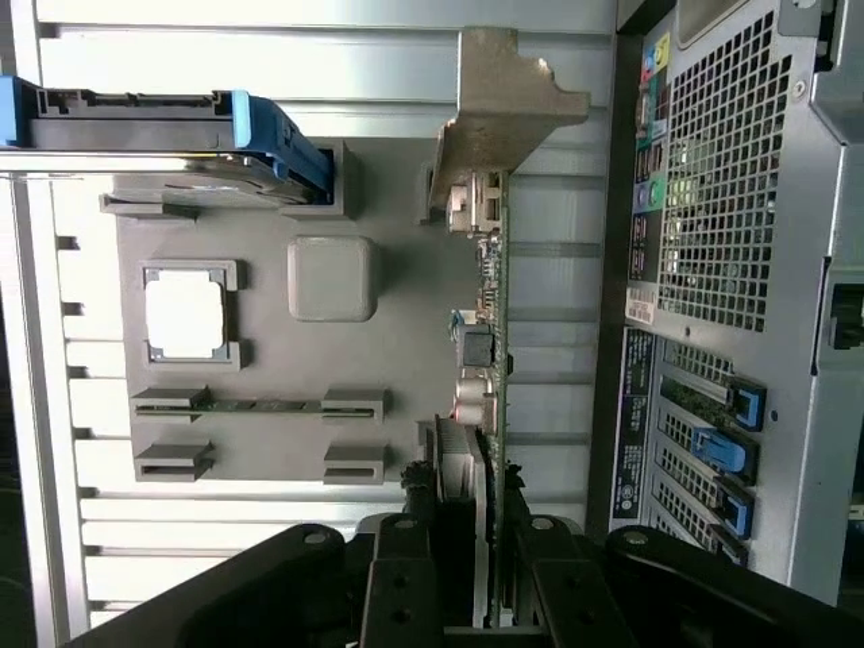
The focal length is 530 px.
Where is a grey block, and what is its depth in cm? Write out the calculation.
Pixel: (348, 465)
Edge pixels: (325, 462), (384, 464)
Span in the image = √((384 - 325)² + (464 - 462)²) = 59 px
Physical span ≈ 3.5 cm
Distance from the camera = focal length × physical span / span in the image = 530 × 3.5 / 59 = 31.4 cm
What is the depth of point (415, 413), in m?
0.330
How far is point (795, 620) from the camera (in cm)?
7.7
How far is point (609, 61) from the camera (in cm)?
30.2
